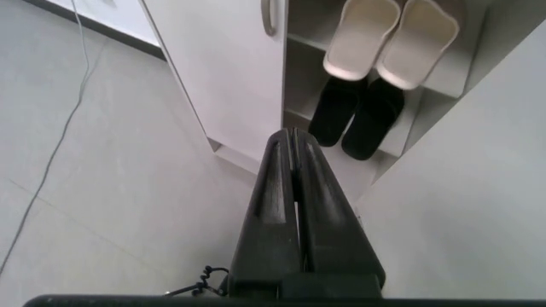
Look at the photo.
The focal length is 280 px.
**Question:** distance from camera to the point at (90, 114)?
**Answer:** 122.1 cm

**Question:** From this vantage point, how far off is the point at (202, 238)?
**Answer:** 100.2 cm

**Question:** Estimate the true distance between the point at (77, 270) and the point at (180, 165).
**Answer:** 51.4 cm

**Question:** What's the camera depth reading for the point at (107, 40)?
**Answer:** 135.3 cm

**Question:** Need depth of the point at (44, 228) from the camera.
**Answer:** 105.5 cm

